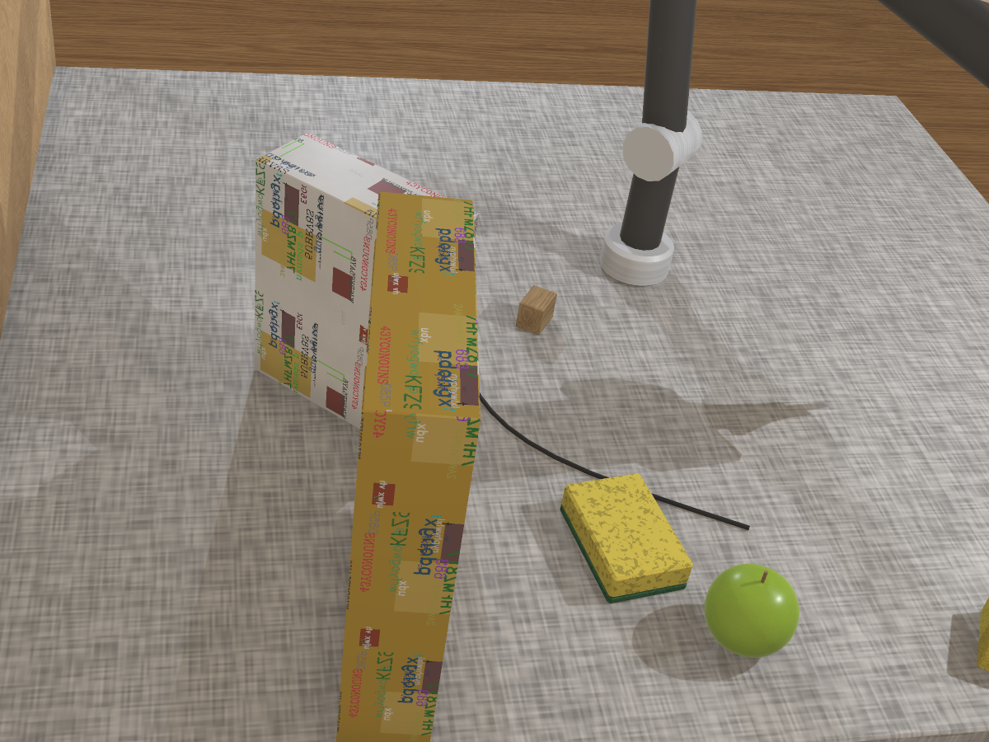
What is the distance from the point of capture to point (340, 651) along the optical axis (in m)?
0.839

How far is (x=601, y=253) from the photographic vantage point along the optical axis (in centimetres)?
122.9

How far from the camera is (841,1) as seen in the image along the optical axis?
3.707m

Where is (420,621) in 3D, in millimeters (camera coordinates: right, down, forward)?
(-41, 140, 708)

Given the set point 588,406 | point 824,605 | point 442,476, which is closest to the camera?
point 442,476

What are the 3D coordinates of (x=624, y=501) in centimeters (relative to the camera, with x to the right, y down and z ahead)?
(9.7, 9.8, 94.4)

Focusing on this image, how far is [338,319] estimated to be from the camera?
0.959m

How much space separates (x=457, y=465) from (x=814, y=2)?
3.379 meters

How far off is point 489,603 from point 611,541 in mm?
100

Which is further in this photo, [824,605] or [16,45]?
[16,45]

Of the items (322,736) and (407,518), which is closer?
(407,518)

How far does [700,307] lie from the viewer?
47.29 inches

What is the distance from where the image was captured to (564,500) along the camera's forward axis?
954 mm

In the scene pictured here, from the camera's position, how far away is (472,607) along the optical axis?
2.897 feet

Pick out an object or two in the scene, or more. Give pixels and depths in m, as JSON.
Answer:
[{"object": "block", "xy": [536, 310], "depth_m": 1.120}]

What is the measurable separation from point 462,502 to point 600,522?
0.965 ft

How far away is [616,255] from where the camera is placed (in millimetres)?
1200

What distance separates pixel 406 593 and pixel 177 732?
197mm
